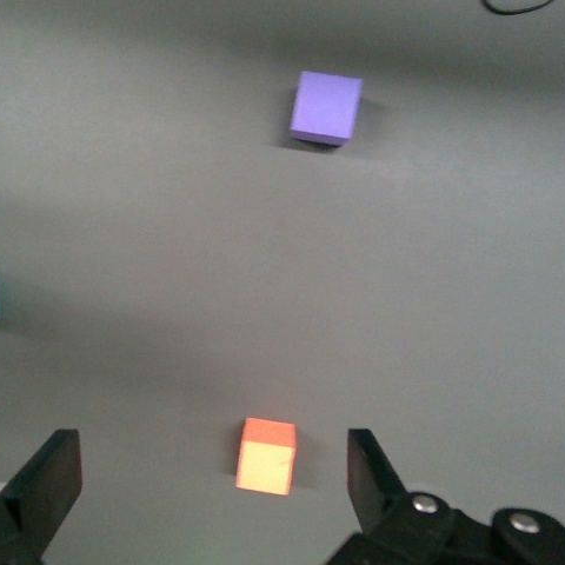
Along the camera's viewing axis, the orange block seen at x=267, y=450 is 21.0in out.
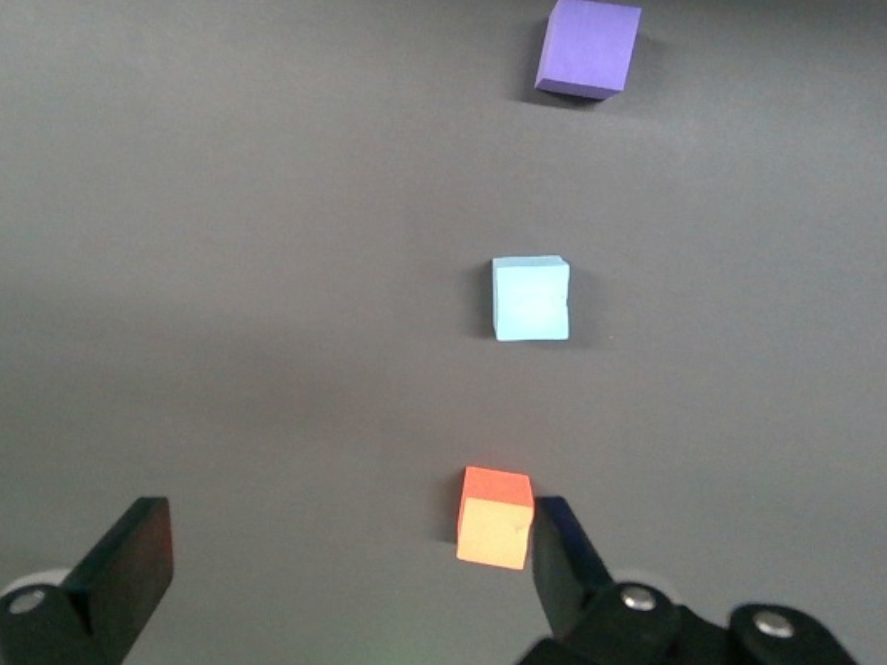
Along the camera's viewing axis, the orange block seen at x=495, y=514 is 21.3in out.
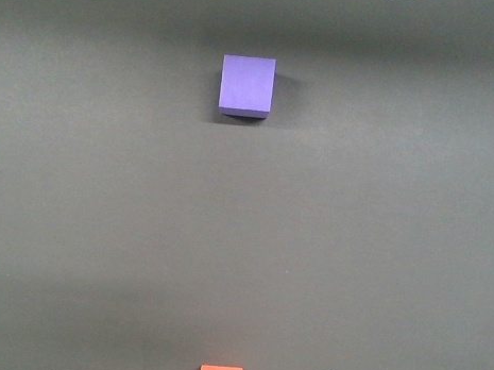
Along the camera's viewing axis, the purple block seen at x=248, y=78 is 18.9in out.
